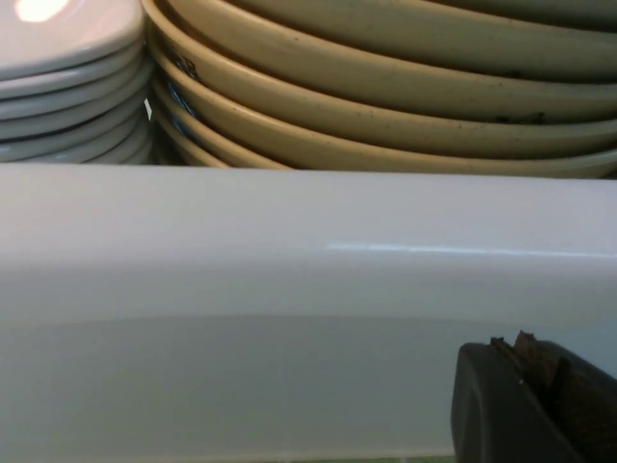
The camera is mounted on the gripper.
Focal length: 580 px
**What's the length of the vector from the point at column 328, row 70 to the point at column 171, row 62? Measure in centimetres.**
6.9 centimetres.

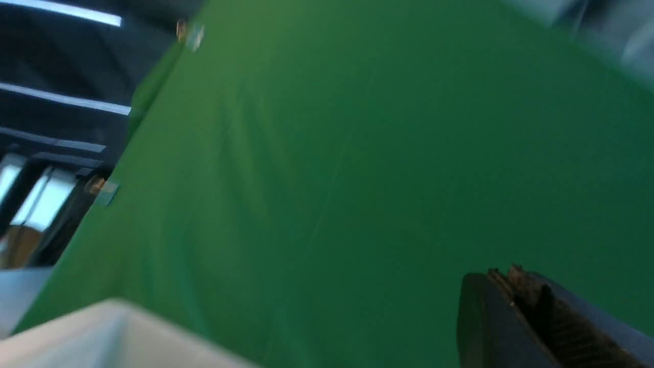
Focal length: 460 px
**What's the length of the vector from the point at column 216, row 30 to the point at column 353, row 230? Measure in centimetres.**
30.9 centimetres.

